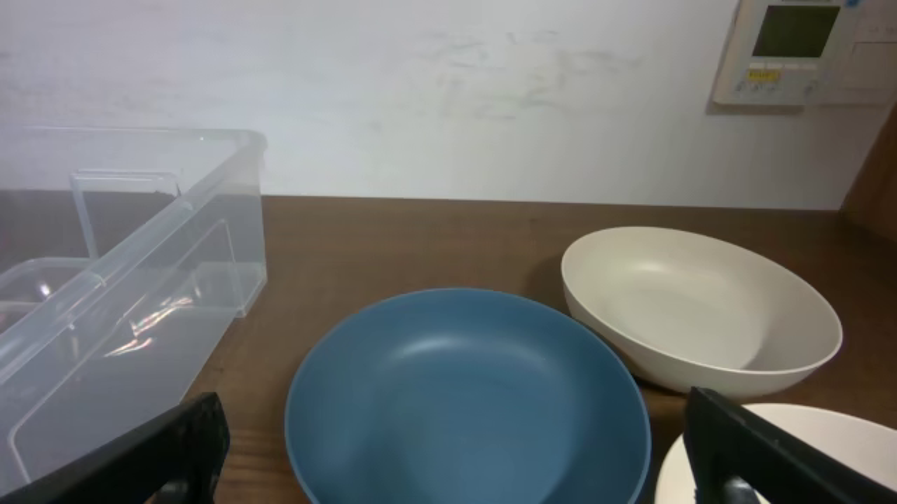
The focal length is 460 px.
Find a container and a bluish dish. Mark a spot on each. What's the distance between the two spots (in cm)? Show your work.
Container: pixel (132, 237), depth ≈ 23.3 cm
Bluish dish: pixel (466, 403), depth ≈ 31.5 cm
Offset in the image plane ≈ 20.9 cm
Depth offset = 31.5 − 23.3 = 8.2 cm
Distance = √(offset in the image plane² + depth offset²) = √(20.9² + 8.2²) = 22.5 cm
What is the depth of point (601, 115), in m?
0.579
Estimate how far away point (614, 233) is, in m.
0.449
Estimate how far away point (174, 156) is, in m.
0.404
